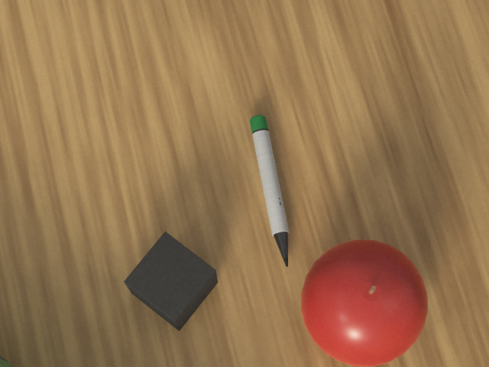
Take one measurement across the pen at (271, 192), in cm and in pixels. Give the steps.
Actual span ≈ 9.4 cm
Edges: (257, 116), (286, 266)
Apparent span = √((286 - 257)² + (266 - 116)²) = 153 px
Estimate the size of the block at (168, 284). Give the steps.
Actual span ≈ 3.8 cm
Edges: (150, 307), (193, 253)
Apparent span = √((193 - 150)² + (307 - 253)²) = 69 px
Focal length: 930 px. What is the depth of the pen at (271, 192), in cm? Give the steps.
Depth = focal length · actual span / apparent span = 930 · 9.4 / 153 = 57.1 cm
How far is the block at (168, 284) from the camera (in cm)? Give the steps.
Depth = focal length · actual span / apparent span = 930 · 3.8 / 69 = 51.2 cm
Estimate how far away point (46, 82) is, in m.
0.59
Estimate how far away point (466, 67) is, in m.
0.59
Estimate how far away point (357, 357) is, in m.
0.49
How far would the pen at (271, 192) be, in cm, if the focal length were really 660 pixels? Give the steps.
Depth = focal length · actual span / apparent span = 660 · 9.4 / 153 = 40.5 cm
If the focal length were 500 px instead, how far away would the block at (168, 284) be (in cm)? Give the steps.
Depth = focal length · actual span / apparent span = 500 · 3.8 / 69 = 27.5 cm
